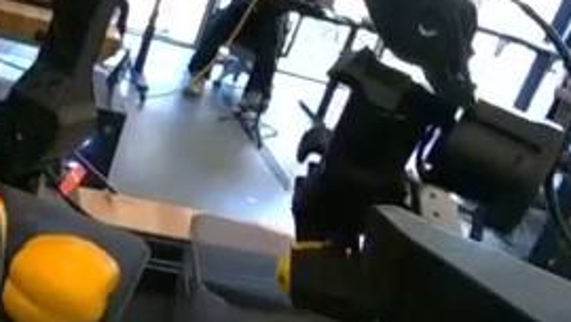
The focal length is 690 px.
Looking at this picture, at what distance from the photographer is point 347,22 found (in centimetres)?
458.7

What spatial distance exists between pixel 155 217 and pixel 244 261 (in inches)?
5.90

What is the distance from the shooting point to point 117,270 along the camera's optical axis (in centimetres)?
51.3

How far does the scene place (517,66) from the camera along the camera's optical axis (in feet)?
17.583

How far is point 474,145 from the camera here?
1.537 ft

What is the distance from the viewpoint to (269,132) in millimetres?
4217

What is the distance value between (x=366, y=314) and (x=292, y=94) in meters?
4.435

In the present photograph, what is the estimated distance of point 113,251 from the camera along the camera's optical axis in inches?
20.75

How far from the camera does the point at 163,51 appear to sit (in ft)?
14.465

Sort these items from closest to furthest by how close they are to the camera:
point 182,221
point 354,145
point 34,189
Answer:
point 354,145 → point 34,189 → point 182,221

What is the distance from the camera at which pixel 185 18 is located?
14.312 ft

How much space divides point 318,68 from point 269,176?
148.6cm

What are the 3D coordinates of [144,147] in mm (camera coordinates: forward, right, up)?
(3304, -687, 67)

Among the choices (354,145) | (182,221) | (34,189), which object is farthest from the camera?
(182,221)

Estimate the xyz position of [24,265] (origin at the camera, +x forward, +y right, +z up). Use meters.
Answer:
(0.486, -0.192, -0.078)

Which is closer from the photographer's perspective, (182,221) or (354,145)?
(354,145)

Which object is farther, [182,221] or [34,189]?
[182,221]

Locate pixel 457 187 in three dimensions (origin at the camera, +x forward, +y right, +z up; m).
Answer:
(0.477, 0.107, -0.016)

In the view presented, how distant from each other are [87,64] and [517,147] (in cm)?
32.8

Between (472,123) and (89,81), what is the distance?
303 mm

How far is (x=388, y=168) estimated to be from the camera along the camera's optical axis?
19.67 inches
